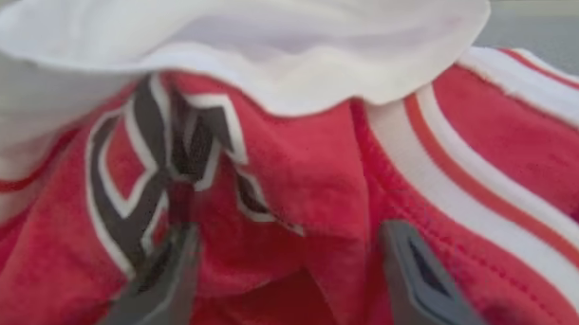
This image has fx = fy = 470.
The spot at (402,7) has a depth from the camera of 12.0 cm.
The spot at (351,14) has a depth from the camera of 11.8 cm.
The spot at (451,0) has a depth from the camera of 12.1 cm.
The spot at (449,312) has a depth from the camera of 7.8 cm.
The spot at (384,17) has a depth from the camera of 11.9 cm.
In the real scene, the spot at (451,0) and the spot at (402,7) are separated by 1.3 cm, point to point.
Taking depth into account, the spot at (449,312) and the spot at (384,17) are 7.5 cm apart.
